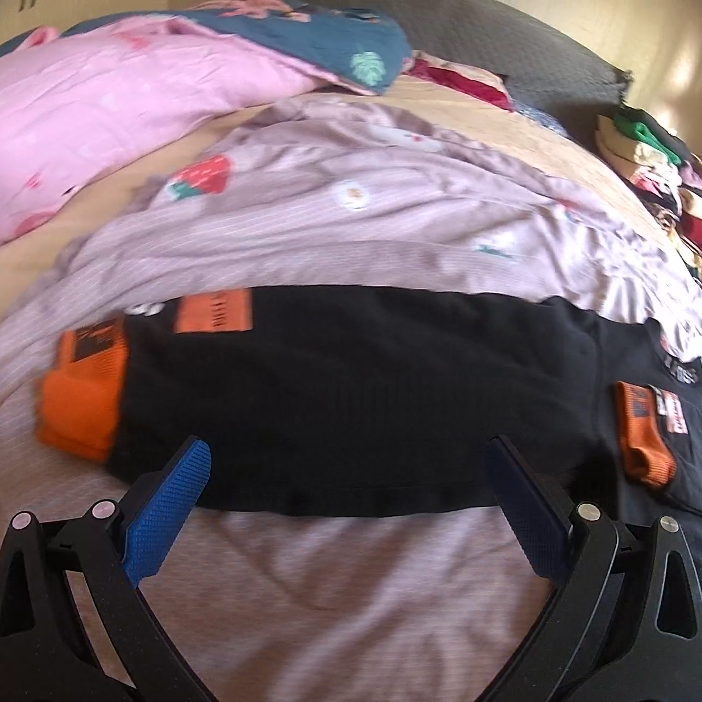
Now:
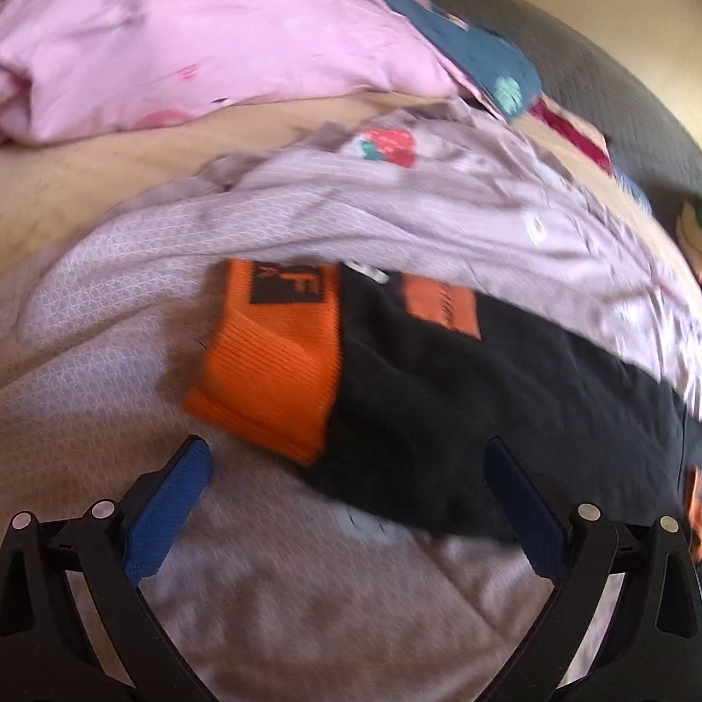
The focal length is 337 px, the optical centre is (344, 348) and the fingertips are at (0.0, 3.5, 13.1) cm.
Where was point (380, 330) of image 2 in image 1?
[156, 352]
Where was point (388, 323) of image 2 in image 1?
[159, 346]
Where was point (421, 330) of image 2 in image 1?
[184, 343]
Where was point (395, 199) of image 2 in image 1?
[179, 234]
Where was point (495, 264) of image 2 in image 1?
[291, 251]
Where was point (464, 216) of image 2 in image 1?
[252, 221]
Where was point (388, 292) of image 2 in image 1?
[159, 320]
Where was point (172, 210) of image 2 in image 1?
[29, 308]
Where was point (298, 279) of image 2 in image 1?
[101, 333]
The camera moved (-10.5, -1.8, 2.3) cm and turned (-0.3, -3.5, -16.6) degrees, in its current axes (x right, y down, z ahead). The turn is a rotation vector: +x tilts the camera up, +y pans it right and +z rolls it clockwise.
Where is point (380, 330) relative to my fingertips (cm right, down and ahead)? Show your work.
In image 1: (156, 352)
Lens distortion: too large to triangulate
Depth ≈ 14.6 cm
Right of the camera = (x - centre x) * depth / focal length = (380 - 344) * 14.6 / 337 = 1.6 cm
Down from the camera = (y - centre y) * depth / focal length = (330 - 348) * 14.6 / 337 = -0.8 cm
From the fingertips = (right, down, depth) - fingertips = (1.6, -0.8, 14.6) - (0.0, 3.5, 13.1) = (1.6, -4.3, 1.5) cm
Would the fingertips close on that exact spot? no
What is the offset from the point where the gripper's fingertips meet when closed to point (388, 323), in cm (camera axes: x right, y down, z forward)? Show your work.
In image 1: (159, 346)
Lens distortion: too large to triangulate
Depth ≈ 14.7 cm
Right of the camera = (x - centre x) * depth / focal length = (388 - 344) * 14.7 / 337 = 1.9 cm
Down from the camera = (y - centre y) * depth / focal length = (323 - 348) * 14.7 / 337 = -1.1 cm
From the fingertips = (right, down, depth) - fingertips = (1.9, -1.1, 14.7) - (0.0, 3.5, 13.1) = (1.9, -4.6, 1.6) cm
Would the fingertips close on that exact spot? no
